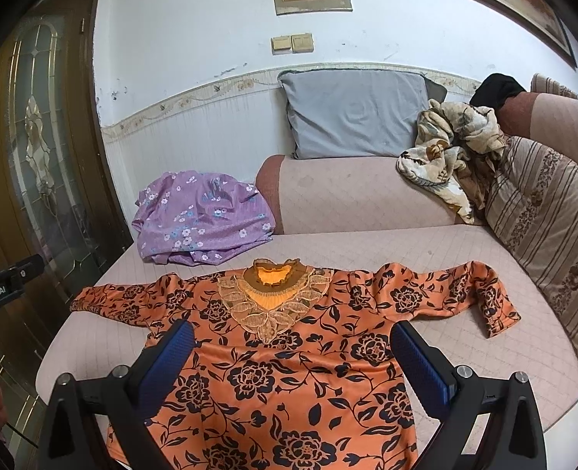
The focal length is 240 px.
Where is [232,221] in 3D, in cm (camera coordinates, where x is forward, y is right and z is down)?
(70.1, -17.2, -4.0)

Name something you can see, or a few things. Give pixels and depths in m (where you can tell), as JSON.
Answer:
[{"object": "beige flowered cloth", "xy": [448, 149], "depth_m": 0.665}, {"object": "grey pillow", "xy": [356, 110], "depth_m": 0.772}, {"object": "striped cushion", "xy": [544, 210]}]

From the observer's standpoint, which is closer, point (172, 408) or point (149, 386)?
point (149, 386)

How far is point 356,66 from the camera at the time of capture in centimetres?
77.7

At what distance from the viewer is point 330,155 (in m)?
0.829

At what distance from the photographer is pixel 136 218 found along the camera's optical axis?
2.768 feet

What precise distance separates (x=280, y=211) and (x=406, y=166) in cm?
45.3

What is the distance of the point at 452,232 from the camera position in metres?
0.659

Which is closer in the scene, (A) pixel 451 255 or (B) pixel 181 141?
(A) pixel 451 255

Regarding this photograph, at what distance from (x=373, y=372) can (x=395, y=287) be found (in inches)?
8.27

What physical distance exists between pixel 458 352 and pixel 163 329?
1.863 feet

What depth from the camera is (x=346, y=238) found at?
0.707m

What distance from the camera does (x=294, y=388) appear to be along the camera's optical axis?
293mm

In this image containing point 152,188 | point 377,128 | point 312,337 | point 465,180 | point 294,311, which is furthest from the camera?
point 152,188

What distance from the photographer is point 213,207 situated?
2.361 feet

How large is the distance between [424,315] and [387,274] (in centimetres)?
12.2

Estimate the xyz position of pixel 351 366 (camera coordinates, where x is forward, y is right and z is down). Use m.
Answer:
(0.297, 0.092, 0.190)

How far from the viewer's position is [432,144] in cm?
68.5
